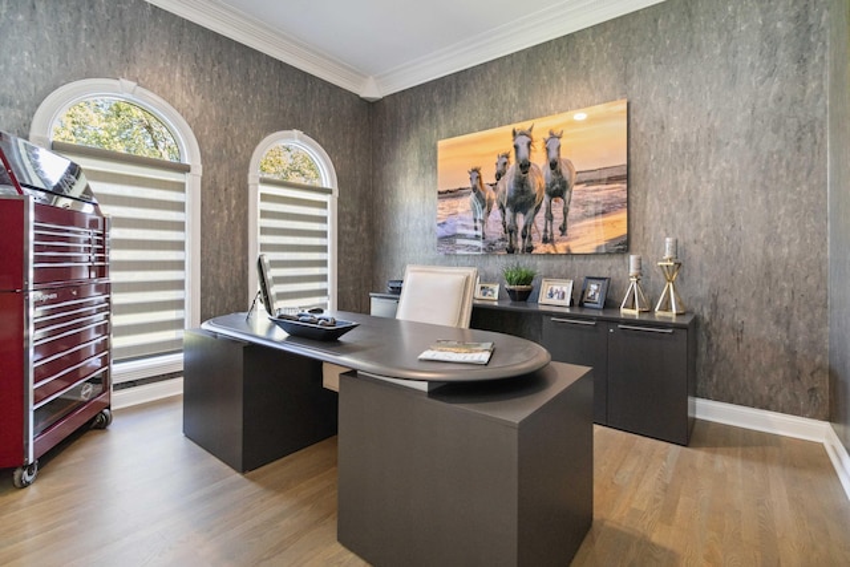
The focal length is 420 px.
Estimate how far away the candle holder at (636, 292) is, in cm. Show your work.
Endpoints: (635, 274), (635, 315)
Real span: about 29.4 cm
Apparent span = 315 - 274 = 41 px
Depth = focal length * real span / apparent span = 420 * 29.4 / 41 = 301.2 cm
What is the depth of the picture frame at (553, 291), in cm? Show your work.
Endpoints: (538, 292), (572, 292)
Real span: about 27.6 cm
Apparent span = 572 - 538 = 34 px
Depth = focal length * real span / apparent span = 420 * 27.6 / 34 = 340.9 cm
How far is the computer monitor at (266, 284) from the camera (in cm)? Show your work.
Endpoints: (263, 253), (270, 315)
Real span: about 31.2 cm
Apparent span = sqrt((270 - 263)^2 + (315 - 253)^2) = 62 px
Depth = focal length * real span / apparent span = 420 * 31.2 / 62 = 211.4 cm
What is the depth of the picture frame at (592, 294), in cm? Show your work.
Endpoints: (597, 276), (591, 308)
Real span: about 25.1 cm
Apparent span = sqrt((597 - 591)^2 + (308 - 276)^2) = 33 px
Depth = focal length * real span / apparent span = 420 * 25.1 / 33 = 319.5 cm
